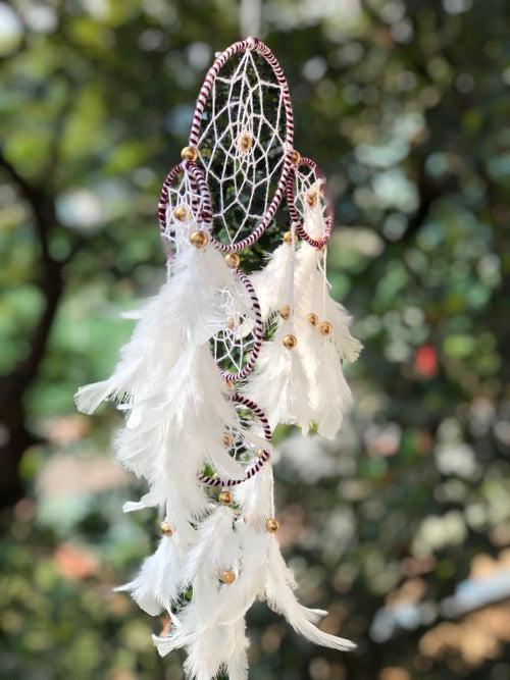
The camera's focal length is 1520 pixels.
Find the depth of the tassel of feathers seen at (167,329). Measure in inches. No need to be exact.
37

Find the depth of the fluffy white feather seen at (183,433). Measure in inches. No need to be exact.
37

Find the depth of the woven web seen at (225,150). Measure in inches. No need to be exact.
39

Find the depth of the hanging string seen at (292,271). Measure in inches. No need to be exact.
39

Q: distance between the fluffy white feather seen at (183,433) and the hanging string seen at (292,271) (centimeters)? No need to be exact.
13

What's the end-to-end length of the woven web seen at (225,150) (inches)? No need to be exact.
5

